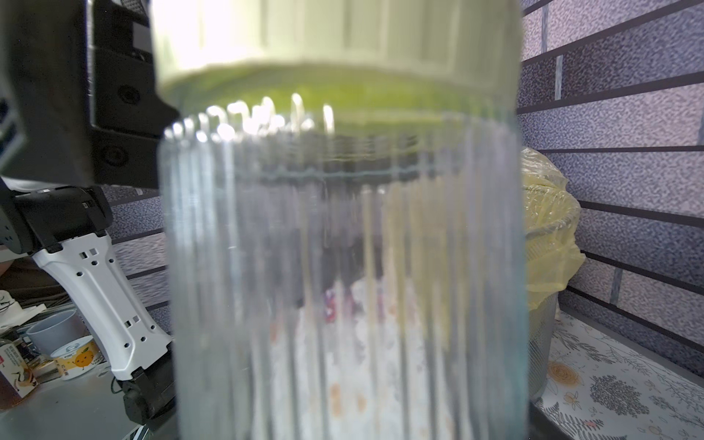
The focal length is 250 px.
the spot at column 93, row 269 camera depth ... 33 cm
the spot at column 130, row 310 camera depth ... 36 cm
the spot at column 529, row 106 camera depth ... 52 cm
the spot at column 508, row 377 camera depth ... 5 cm
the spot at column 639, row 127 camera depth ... 37 cm
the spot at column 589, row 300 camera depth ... 50 cm
